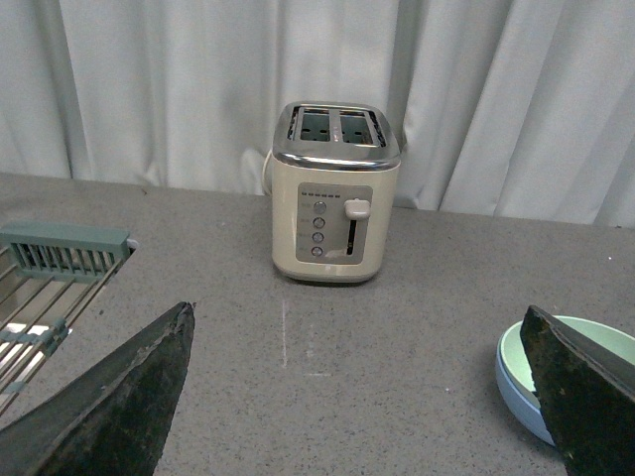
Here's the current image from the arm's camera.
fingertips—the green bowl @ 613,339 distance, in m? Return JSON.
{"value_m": 0.418}
